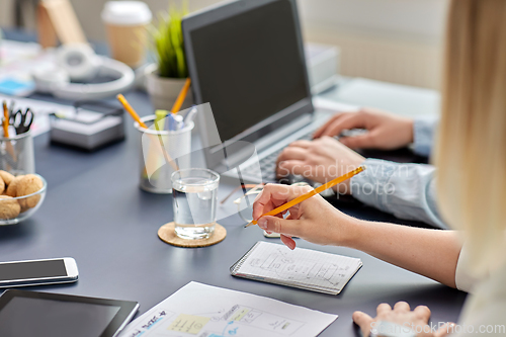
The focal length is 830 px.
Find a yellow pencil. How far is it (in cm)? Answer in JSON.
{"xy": [310, 194], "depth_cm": 95.5}
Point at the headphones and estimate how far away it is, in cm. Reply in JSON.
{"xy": [83, 72], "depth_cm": 157.7}
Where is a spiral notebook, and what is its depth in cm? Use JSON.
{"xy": [297, 267], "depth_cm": 97.8}
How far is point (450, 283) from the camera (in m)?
0.95
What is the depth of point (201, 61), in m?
1.18
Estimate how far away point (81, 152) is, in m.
1.29
